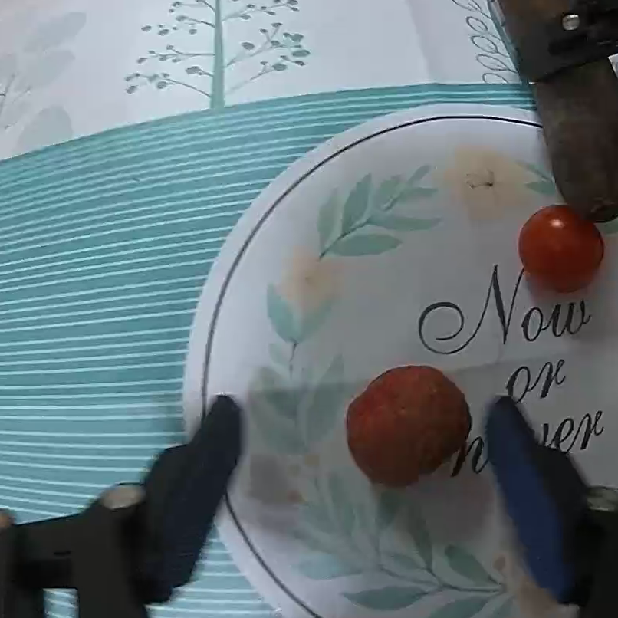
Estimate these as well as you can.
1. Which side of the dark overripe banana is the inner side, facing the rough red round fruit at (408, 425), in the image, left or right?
Left
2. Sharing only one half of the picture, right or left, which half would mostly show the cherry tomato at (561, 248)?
Right
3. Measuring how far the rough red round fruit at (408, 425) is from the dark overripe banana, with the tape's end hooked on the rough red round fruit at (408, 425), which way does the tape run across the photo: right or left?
Right
